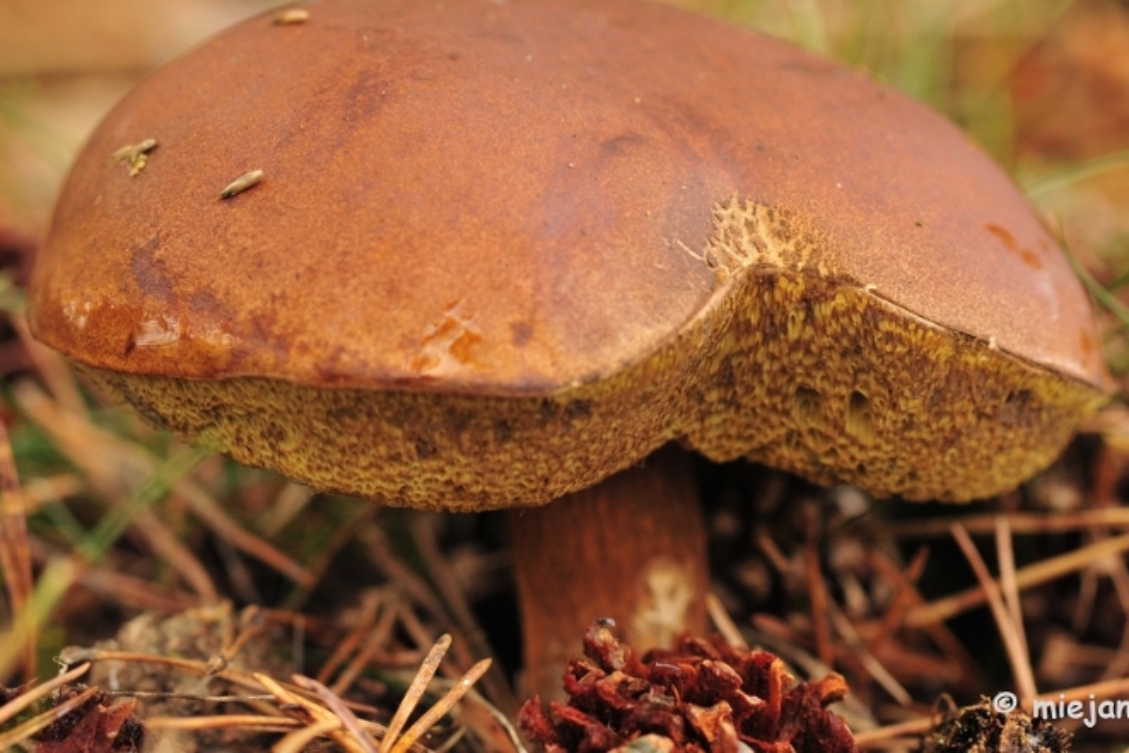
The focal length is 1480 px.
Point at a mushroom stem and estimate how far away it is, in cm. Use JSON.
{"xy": [612, 566], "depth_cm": 15.6}
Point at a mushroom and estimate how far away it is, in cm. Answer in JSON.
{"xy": [567, 282], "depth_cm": 12.2}
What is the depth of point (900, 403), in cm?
13.7
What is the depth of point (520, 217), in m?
0.124
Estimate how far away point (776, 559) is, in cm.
17.6
